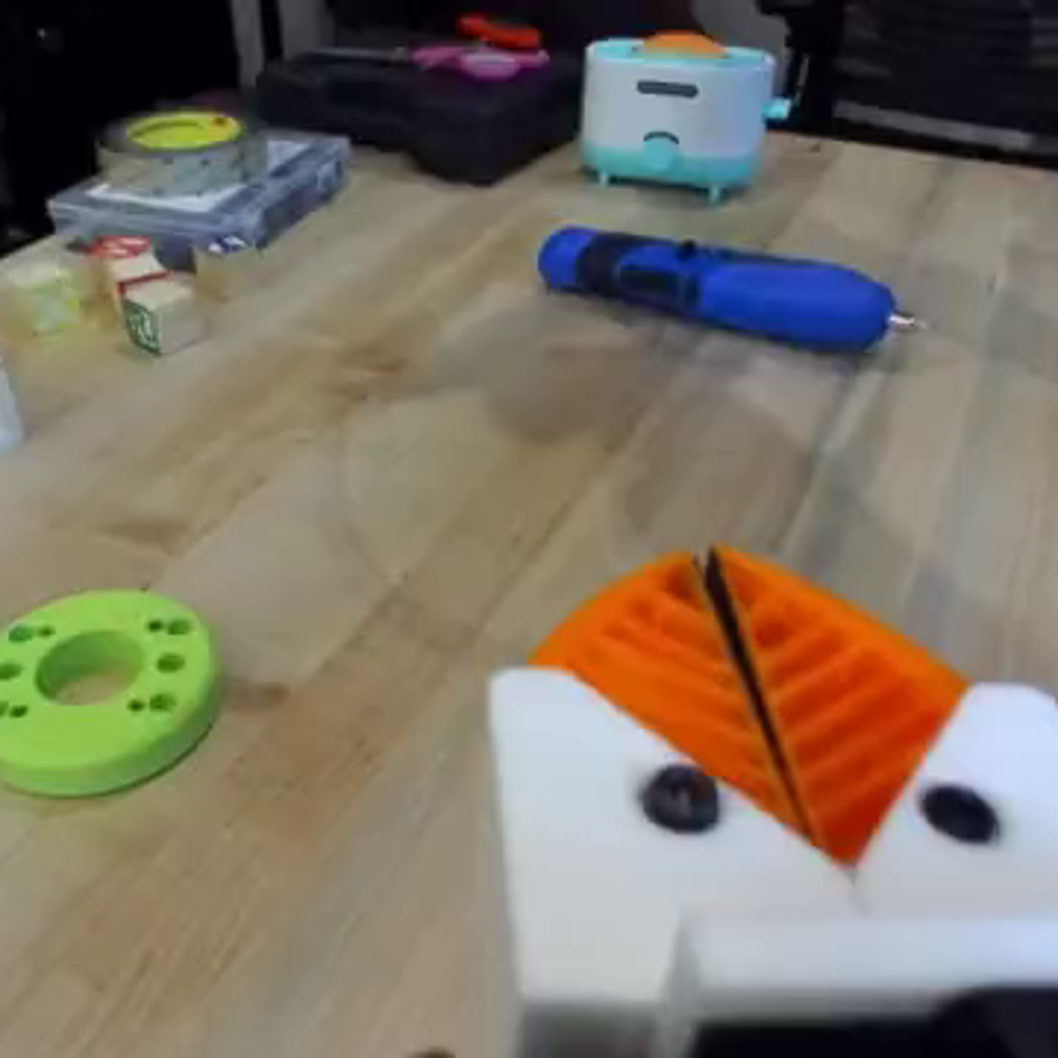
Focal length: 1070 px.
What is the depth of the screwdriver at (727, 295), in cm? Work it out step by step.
True span ≈ 4.0 cm
Edges: (723, 324), (734, 252)
Span in the image = √((734 - 723)² + (324 - 252)²) = 73 px
Depth = focal length × true span / span in the image = 1070 × 4.0 / 73 = 58.6 cm
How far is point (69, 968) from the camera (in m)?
0.310
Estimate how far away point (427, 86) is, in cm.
80.4
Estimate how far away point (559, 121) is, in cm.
87.1
